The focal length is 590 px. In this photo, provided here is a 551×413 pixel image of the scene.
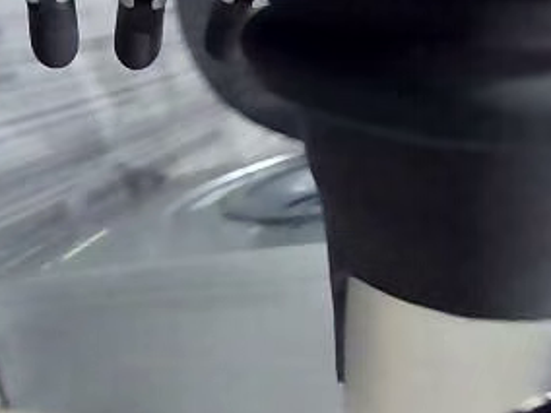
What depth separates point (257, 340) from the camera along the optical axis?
56.1 centimetres

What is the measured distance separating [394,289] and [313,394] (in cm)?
49.6

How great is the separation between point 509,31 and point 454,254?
0.028 metres

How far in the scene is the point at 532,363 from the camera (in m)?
0.089

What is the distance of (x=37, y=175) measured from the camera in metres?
0.802

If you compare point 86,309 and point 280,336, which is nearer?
point 280,336

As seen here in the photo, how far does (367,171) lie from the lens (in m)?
0.070

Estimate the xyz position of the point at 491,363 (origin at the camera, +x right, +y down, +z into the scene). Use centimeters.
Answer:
(2.8, 2.0, 8.7)

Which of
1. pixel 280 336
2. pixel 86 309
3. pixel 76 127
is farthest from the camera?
pixel 76 127

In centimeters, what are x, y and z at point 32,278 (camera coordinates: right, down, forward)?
(-29.6, 8.9, 68.6)

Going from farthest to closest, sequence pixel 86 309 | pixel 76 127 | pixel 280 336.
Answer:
pixel 76 127
pixel 86 309
pixel 280 336

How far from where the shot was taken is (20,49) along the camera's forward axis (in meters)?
0.799

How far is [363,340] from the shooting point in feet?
0.317

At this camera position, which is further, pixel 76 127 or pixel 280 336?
pixel 76 127

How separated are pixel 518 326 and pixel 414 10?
44 millimetres

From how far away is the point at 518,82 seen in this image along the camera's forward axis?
2.45 inches

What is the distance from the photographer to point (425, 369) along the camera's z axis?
0.092 m

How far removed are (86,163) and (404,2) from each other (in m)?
0.884

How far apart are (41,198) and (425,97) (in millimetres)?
820

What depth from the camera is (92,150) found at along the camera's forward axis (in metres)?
0.902

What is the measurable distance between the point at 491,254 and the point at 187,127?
108.4 centimetres

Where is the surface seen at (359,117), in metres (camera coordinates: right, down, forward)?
(0.009, -0.010, 0.065)
